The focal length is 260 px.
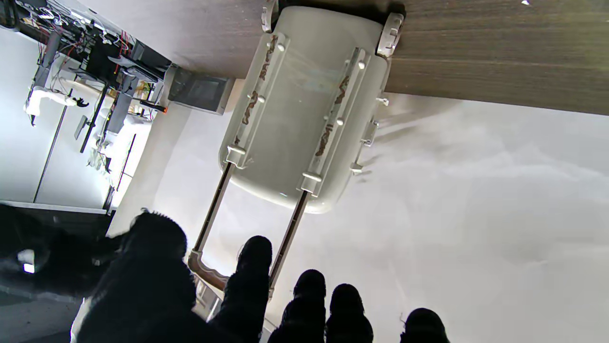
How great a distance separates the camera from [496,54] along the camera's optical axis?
0.325m

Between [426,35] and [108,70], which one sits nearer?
[426,35]

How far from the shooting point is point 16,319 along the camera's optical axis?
254.8 cm

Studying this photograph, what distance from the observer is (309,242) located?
20.41 inches

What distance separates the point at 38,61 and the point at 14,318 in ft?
9.126

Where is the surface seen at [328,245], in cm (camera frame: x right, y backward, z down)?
(6.3, -49.7, 11.6)

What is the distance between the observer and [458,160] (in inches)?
16.83

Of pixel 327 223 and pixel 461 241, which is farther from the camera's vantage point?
pixel 327 223

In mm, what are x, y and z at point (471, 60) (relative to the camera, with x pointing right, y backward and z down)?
(242, -352, -170)

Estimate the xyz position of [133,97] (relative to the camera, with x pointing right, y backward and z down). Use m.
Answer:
(-1.504, -2.409, -0.815)

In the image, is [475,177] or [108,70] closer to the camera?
[475,177]

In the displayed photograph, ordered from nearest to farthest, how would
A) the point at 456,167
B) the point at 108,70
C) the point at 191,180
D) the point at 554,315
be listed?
the point at 554,315 → the point at 456,167 → the point at 191,180 → the point at 108,70

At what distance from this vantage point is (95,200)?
4021 mm

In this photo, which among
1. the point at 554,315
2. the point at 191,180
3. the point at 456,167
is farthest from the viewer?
the point at 191,180

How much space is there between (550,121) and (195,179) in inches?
32.68

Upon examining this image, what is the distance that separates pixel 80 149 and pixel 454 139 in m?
4.428

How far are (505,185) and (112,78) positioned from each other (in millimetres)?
3272

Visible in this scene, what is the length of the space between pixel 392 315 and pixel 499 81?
1.255 ft

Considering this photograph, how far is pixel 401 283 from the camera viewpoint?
16.35 inches

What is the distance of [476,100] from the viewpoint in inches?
17.12

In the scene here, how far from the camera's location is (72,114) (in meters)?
3.337

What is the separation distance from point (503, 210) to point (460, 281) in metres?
0.121

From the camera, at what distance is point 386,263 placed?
435 mm
